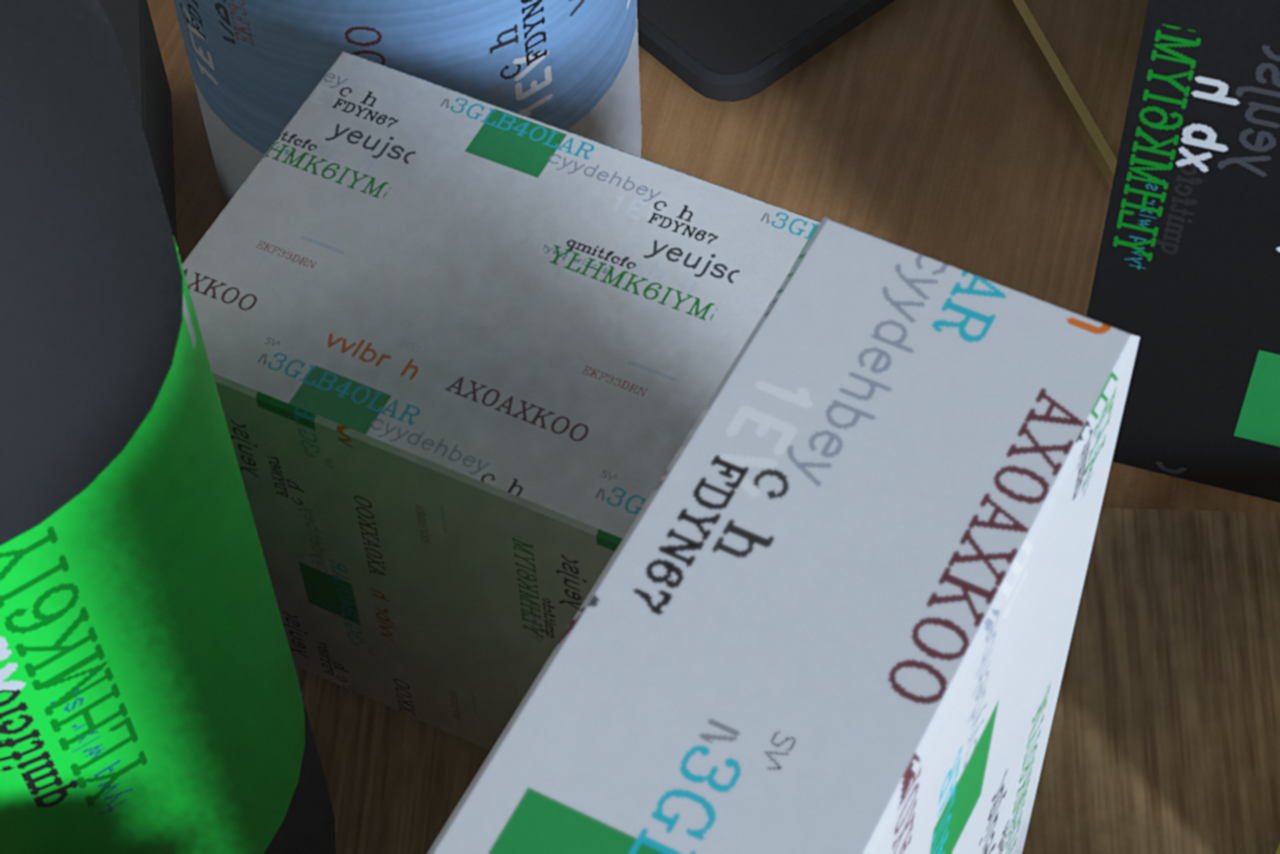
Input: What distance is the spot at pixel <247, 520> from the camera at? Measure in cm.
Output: Approximately 35.0 centimetres.
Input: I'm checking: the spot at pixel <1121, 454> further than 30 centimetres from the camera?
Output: yes
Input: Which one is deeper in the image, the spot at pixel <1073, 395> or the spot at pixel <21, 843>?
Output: I think the spot at pixel <21, 843>.
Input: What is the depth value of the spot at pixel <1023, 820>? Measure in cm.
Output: It's 34.8 centimetres away.
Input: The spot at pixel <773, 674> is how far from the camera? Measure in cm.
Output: Roughly 23.9 centimetres.
